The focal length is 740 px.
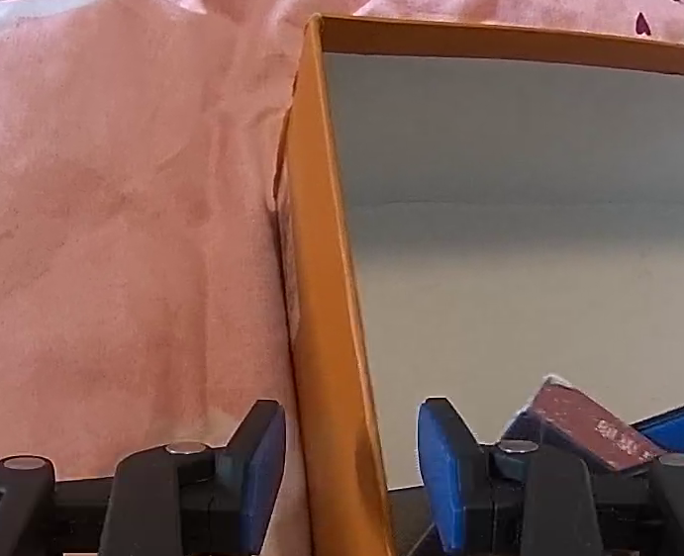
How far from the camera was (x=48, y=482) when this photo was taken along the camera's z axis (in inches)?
3.64

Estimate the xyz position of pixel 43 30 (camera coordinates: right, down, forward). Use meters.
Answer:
(-0.112, -0.091, 0.249)

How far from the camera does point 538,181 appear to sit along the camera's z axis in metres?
0.334

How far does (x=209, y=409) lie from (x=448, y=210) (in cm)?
15.1

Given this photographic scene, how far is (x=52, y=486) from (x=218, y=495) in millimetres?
25

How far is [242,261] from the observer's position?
29.4cm

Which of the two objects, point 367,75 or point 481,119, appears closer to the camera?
point 367,75

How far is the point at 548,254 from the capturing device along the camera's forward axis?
1.117 feet

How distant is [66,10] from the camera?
0.264 meters

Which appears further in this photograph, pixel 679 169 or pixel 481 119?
pixel 679 169

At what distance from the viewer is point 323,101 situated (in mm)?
209

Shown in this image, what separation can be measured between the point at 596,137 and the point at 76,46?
21.7 centimetres

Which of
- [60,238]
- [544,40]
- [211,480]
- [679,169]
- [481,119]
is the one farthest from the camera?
[679,169]

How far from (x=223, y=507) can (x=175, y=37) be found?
0.814 ft

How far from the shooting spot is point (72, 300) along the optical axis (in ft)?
0.652

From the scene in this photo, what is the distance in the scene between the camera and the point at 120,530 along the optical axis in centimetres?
8.1

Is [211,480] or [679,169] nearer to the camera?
[211,480]

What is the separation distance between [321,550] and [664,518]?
155 mm

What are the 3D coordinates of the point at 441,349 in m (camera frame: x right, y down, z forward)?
(0.042, 0.030, 0.309)

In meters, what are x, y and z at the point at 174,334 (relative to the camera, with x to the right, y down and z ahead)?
(-0.054, 0.018, 0.233)

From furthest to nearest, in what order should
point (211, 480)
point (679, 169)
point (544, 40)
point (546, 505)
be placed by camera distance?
point (679, 169), point (544, 40), point (211, 480), point (546, 505)

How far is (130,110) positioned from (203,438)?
0.397ft

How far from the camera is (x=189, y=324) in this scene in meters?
0.247
